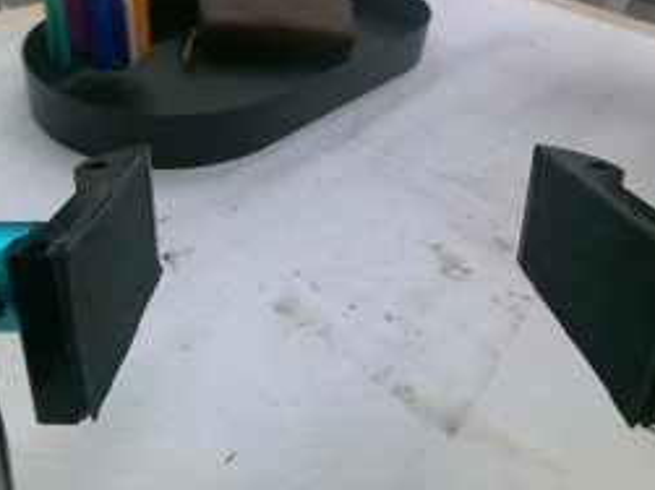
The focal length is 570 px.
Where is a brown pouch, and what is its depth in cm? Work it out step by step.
Pixel: (267, 19)
Opposite edges: (198, 16), (354, 24)
Span in pixels = √((354 - 198)² + (24 - 16)²) = 156 px
Physical span ≈ 10.4 cm
Distance from the camera = focal length · physical span / span in pixels = 570 · 10.4 / 156 = 38.0 cm
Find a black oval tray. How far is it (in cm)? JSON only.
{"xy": [186, 95], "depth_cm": 33.3}
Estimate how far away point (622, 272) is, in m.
0.079
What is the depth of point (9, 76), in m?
0.329
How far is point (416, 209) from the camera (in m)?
0.267
